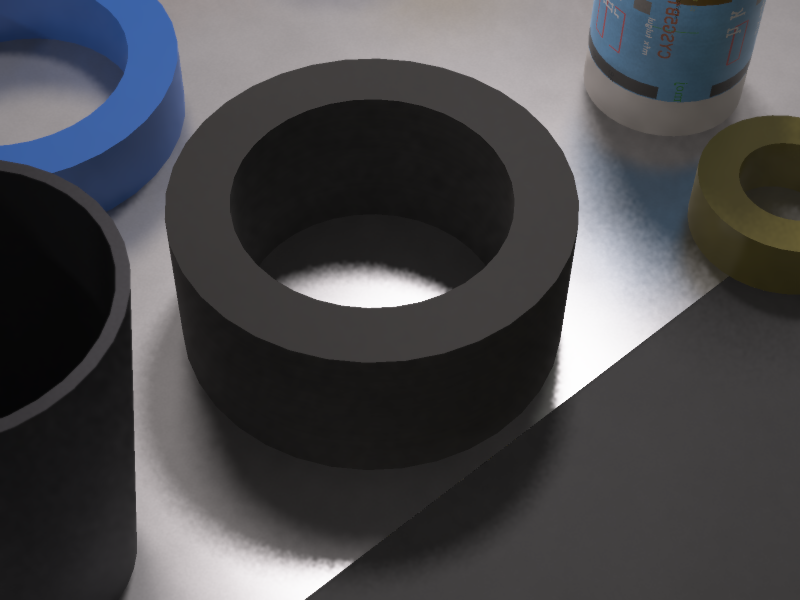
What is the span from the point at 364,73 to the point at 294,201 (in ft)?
0.144

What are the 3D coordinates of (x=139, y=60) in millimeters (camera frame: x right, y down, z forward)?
(-82, -75, 467)

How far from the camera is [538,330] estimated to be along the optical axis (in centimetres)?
38.9

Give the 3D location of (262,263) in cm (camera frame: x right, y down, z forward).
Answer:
(-4.1, -1.1, 44.7)

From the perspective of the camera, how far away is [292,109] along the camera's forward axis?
42.0cm

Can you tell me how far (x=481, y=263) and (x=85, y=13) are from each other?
0.160 m

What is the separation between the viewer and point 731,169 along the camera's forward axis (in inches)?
17.62

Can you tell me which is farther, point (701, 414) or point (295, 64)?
point (295, 64)

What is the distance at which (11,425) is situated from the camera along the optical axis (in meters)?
0.281

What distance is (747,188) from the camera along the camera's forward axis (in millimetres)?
467

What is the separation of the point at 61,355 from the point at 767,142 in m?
0.224

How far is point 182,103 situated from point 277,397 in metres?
0.136

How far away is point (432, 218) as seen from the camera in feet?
1.491

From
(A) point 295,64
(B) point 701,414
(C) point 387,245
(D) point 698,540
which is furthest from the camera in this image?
(A) point 295,64

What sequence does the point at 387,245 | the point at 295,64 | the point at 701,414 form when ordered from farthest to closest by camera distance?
the point at 295,64 > the point at 387,245 > the point at 701,414

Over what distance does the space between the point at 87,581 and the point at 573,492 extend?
12.9cm

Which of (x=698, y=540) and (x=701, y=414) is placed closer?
(x=698, y=540)

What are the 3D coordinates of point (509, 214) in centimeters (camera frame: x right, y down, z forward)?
(3.0, -2.4, 41.1)

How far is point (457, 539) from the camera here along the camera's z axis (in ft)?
1.274

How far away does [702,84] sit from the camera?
467mm

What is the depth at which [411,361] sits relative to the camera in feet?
1.198

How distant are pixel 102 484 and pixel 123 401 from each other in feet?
0.069
